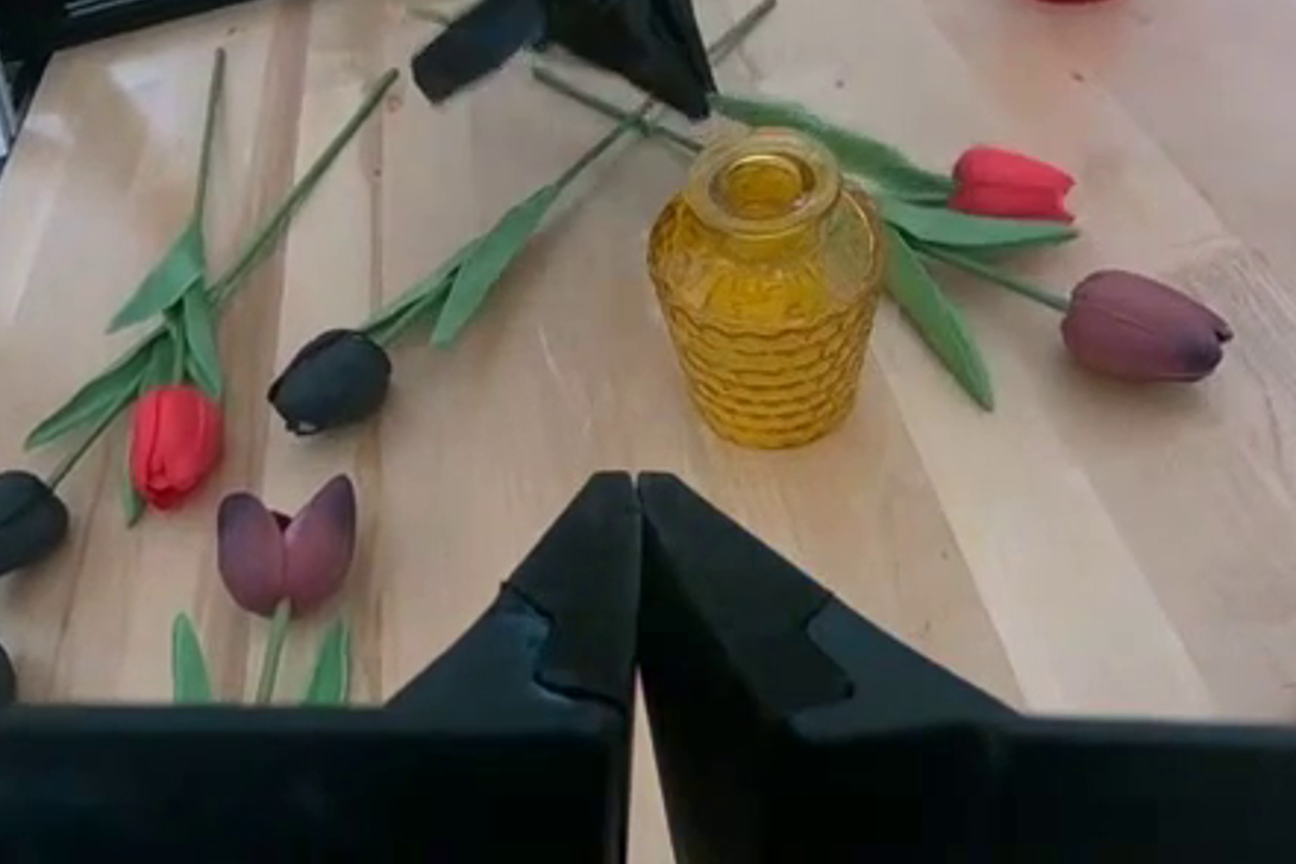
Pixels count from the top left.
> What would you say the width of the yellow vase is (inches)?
Approx. 3 inches
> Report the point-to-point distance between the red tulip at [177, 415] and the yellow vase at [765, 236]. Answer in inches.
Approx. 9 inches
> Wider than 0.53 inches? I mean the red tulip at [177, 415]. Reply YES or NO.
YES
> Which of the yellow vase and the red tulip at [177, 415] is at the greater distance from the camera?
The red tulip
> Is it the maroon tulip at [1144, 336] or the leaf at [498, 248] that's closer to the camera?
The maroon tulip
